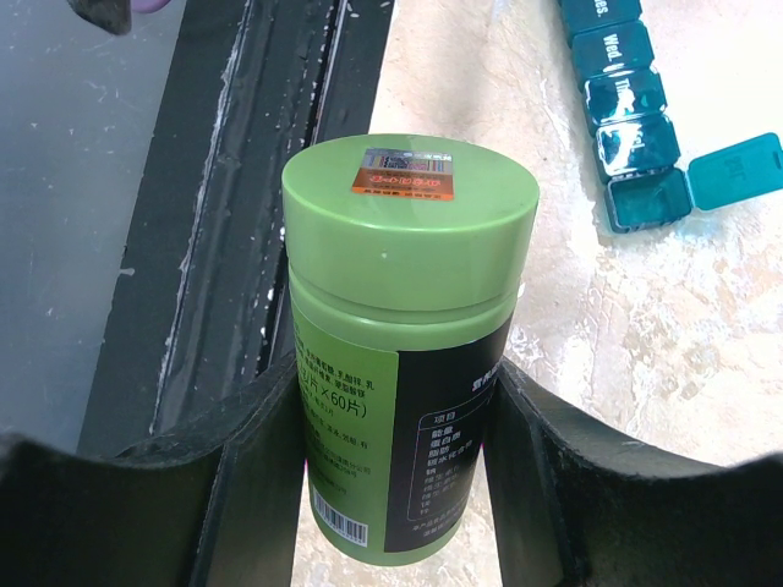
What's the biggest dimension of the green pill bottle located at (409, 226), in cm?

about 11.1 cm

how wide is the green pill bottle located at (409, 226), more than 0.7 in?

yes

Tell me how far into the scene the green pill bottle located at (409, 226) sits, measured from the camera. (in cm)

about 7.5 cm

